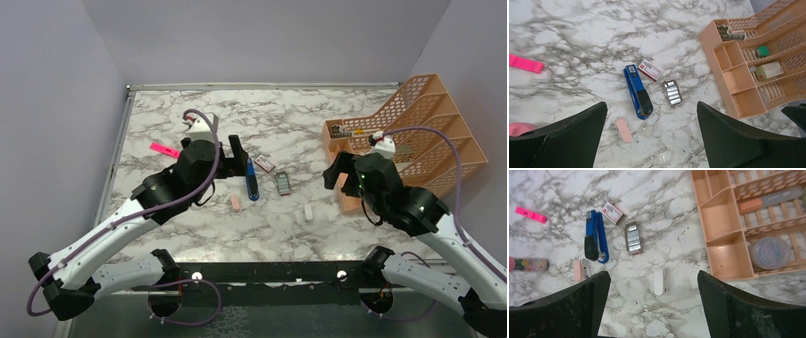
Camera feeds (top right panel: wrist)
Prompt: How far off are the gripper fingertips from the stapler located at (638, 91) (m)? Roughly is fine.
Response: Approx. 0.23m.

